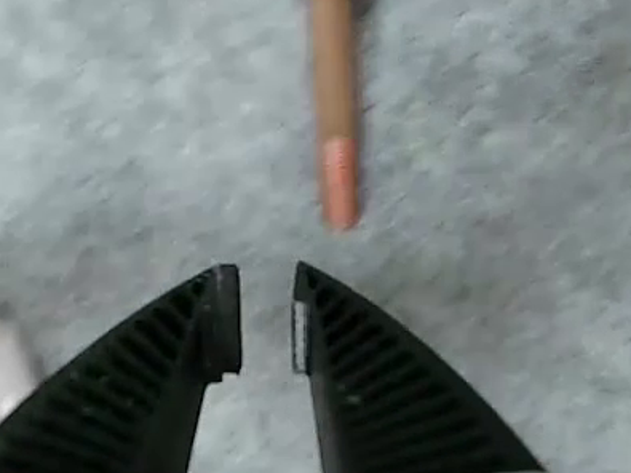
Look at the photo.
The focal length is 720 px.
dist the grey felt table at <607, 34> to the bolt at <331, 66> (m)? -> 0.064 meters
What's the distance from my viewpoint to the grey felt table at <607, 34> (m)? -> 0.168 meters
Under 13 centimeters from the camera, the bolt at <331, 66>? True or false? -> false
